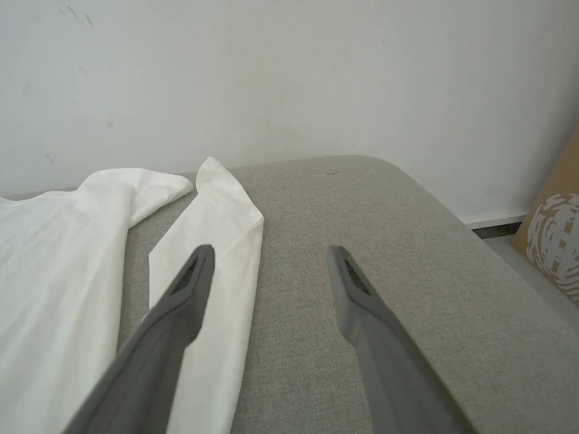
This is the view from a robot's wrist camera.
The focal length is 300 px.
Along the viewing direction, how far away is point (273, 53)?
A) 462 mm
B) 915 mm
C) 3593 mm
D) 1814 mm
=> A) 462 mm
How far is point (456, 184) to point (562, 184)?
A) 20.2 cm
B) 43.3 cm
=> A) 20.2 cm
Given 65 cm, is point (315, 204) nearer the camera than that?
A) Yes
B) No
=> A) Yes
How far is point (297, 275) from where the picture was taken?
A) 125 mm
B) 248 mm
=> B) 248 mm
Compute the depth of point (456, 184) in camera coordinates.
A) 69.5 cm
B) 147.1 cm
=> A) 69.5 cm
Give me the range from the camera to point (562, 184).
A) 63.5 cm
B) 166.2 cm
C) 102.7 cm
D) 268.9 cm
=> A) 63.5 cm
